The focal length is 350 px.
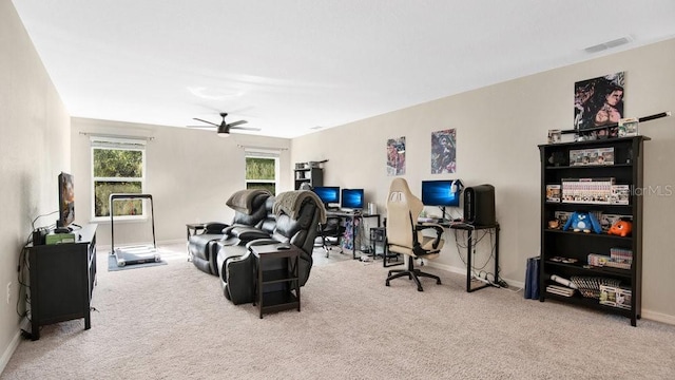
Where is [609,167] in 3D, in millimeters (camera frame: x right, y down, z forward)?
(2528, -211, 3264)

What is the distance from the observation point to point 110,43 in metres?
3.08

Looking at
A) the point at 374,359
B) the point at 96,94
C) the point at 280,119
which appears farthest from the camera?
the point at 280,119

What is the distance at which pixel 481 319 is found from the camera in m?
3.07

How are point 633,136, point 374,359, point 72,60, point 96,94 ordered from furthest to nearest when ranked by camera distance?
point 96,94
point 72,60
point 633,136
point 374,359

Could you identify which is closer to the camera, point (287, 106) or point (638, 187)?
point (638, 187)

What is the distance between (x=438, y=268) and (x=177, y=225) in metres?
5.12

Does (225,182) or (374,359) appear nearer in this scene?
(374,359)

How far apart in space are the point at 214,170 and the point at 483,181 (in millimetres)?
5433

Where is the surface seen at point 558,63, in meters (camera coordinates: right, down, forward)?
(2.26, -1.29, 3.58)

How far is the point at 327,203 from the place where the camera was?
268 inches

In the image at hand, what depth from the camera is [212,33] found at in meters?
2.88

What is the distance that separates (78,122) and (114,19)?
14.8 feet

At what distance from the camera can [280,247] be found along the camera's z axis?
343cm

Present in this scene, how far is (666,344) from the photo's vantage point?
8.45ft

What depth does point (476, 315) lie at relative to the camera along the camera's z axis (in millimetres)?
3170

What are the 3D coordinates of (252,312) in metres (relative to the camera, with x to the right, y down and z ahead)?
(-0.78, 1.13, 3.21)

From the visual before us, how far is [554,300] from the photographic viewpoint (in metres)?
3.52

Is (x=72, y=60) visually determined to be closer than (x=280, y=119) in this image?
Yes

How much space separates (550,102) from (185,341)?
4.14 metres

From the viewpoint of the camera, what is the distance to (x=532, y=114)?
3.88 m

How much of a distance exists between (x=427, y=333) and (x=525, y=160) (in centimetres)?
233

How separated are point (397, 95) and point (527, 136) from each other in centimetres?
172
